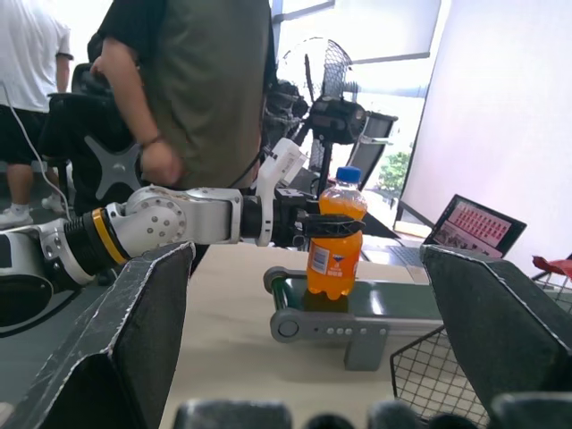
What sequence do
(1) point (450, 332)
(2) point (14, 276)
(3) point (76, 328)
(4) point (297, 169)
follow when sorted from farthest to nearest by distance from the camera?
1. (4) point (297, 169)
2. (2) point (14, 276)
3. (1) point (450, 332)
4. (3) point (76, 328)

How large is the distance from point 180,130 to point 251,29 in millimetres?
315

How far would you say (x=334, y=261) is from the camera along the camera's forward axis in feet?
1.341

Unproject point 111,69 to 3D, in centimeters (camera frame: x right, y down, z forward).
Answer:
(-40.0, -34.1, 82.1)

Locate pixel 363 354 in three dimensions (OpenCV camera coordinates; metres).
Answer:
(0.094, 0.163, 0.413)

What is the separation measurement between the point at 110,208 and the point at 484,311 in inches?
12.87

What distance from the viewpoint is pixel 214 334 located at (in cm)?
43.7

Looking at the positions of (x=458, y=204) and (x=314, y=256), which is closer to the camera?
(x=314, y=256)

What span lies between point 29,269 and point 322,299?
0.967 ft

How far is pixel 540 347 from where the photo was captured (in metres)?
0.062

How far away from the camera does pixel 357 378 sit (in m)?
0.406

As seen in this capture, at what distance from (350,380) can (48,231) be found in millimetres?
346

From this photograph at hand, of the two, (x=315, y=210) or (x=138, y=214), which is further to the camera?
(x=315, y=210)

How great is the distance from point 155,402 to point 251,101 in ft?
3.084

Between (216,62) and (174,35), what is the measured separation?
0.115m

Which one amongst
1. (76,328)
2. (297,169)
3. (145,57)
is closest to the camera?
(76,328)

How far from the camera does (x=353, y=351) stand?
1.344 ft

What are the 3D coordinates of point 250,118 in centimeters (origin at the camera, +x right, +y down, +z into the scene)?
(-8.6, -26.0, 95.5)

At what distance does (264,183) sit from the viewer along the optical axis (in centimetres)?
37.0

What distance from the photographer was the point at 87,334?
60mm

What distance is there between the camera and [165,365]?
0.076 metres

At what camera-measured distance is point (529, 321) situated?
6.4 cm

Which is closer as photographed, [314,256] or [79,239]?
[79,239]
